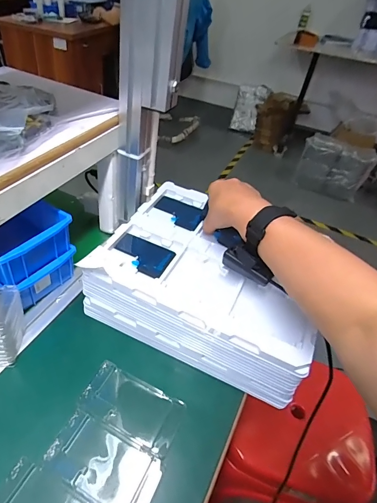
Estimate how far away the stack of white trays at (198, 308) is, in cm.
54.7
